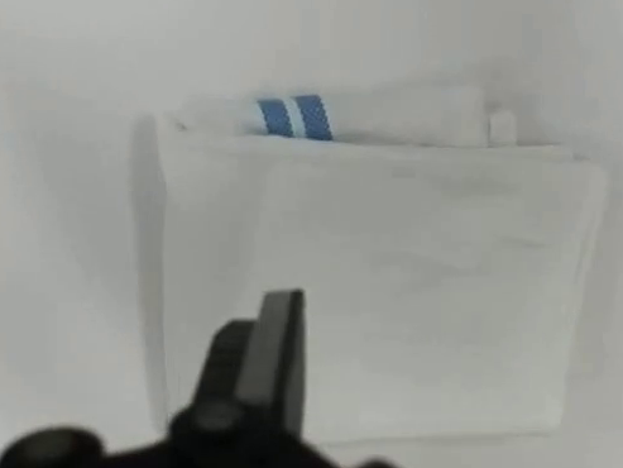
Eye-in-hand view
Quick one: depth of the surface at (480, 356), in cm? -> The surface at (480, 356) sits about 43.9 centimeters away.
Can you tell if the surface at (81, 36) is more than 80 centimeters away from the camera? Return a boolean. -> false
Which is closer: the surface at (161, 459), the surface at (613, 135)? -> The surface at (161, 459), I think.
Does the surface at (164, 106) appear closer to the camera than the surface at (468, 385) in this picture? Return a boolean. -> true
